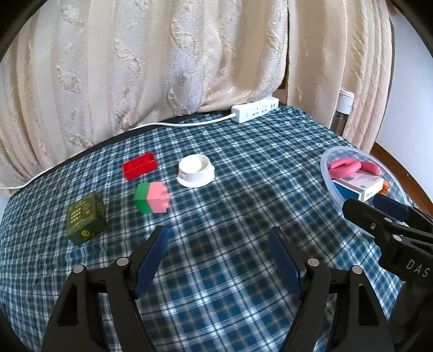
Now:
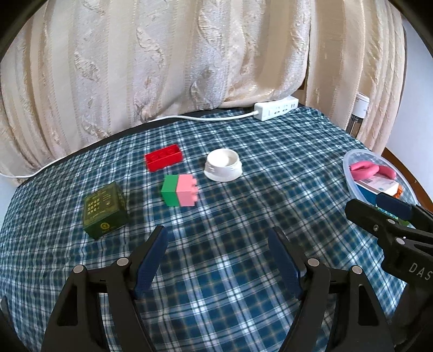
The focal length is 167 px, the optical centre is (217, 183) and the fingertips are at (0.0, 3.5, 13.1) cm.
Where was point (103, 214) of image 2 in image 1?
[83, 222]
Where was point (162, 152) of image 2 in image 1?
[139, 161]
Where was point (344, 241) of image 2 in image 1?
[321, 243]
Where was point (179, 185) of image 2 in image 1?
[149, 193]
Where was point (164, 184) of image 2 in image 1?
[137, 192]
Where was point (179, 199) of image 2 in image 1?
[151, 206]
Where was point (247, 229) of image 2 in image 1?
[215, 234]
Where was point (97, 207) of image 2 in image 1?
[78, 216]
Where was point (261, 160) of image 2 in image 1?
[235, 164]
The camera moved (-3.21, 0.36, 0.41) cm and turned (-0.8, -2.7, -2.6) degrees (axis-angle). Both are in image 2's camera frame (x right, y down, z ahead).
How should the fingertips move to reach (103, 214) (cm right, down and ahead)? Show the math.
Same point in image 1: (83, 222)
Lens distortion: too large to triangulate
Depth ≈ 17.6 cm
Right of the camera ≈ -14.6 cm
Down from the camera ≈ 3.9 cm
Offset = (right, down, depth) - fingertips = (-14.6, 3.9, 17.6) - (0.0, 3.5, 13.1) = (-14.6, 0.4, 4.5) cm
Would closing now pinch that exact spot? no
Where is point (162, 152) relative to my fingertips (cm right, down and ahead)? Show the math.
Same point in image 1: (139, 161)
Lens distortion: too large to triangulate
Depth ≈ 28.3 cm
Right of the camera ≈ -9.8 cm
Down from the camera ≈ -5.5 cm
Offset = (right, down, depth) - fingertips = (-9.8, -5.5, 28.3) - (0.0, 3.5, 13.1) = (-9.8, -9.0, 15.2) cm
Would closing now pinch that exact spot? no
